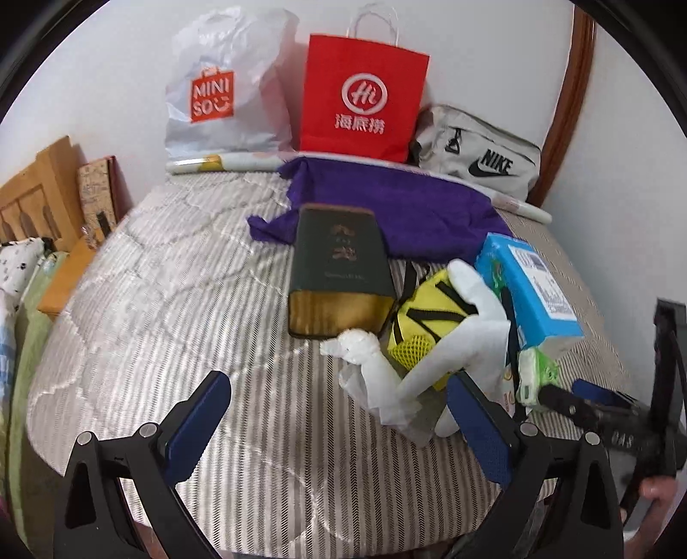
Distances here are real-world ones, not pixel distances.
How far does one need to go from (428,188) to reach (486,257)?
20.1cm

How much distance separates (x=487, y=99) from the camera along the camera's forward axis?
457 mm

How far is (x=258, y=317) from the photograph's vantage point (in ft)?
0.756

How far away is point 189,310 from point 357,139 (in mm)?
440

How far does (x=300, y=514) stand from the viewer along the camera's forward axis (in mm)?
132

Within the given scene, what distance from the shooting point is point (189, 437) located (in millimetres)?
68

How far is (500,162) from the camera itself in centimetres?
44.8

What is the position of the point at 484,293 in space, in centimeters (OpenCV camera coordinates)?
(11.7, -0.4, 19.0)

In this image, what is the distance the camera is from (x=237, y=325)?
0.725 feet

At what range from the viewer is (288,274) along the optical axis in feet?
0.888

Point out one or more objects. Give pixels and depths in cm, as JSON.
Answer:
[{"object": "purple cloth", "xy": [412, 207], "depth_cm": 39.1}, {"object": "grey pouch", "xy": [477, 151], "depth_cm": 44.1}, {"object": "striped mattress", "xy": [172, 301], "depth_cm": 22.5}, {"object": "white plastic bag", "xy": [223, 90], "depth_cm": 30.7}, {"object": "dark green box", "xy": [339, 267], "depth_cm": 19.4}, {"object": "red paper bag", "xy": [365, 103], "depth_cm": 39.8}]

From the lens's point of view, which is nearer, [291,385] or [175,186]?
[291,385]

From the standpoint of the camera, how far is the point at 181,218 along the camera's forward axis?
0.316 meters

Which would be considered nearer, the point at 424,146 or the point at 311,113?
the point at 311,113

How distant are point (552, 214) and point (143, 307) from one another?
98.1 cm

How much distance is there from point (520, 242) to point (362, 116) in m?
0.363

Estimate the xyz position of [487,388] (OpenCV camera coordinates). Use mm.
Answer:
(102, 61, 153)

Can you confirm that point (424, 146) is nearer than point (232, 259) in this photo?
No
